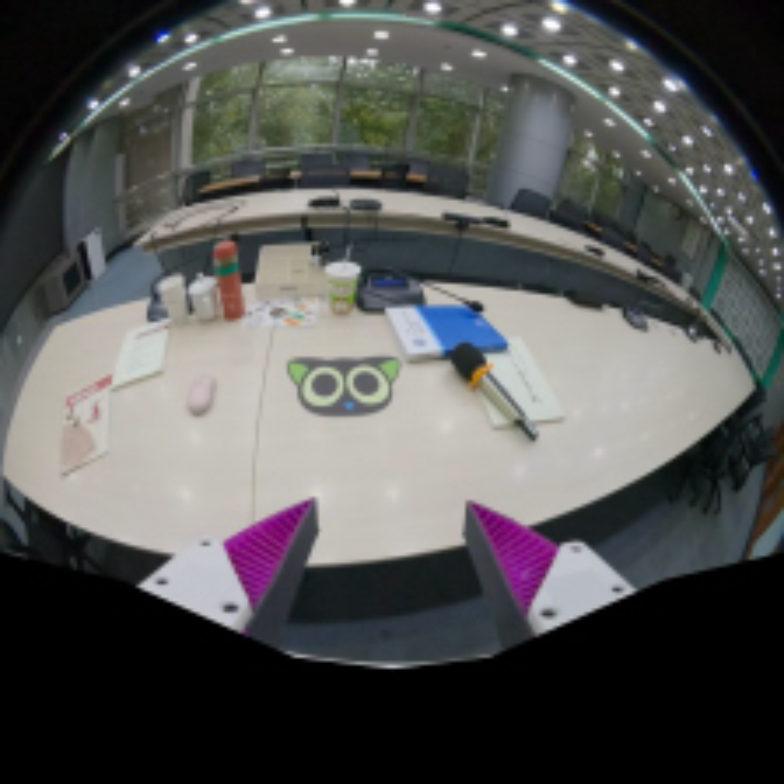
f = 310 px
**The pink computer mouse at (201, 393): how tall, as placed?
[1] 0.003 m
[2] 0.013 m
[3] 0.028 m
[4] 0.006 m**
[3]

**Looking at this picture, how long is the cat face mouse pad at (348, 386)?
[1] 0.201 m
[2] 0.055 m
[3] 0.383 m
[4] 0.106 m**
[1]

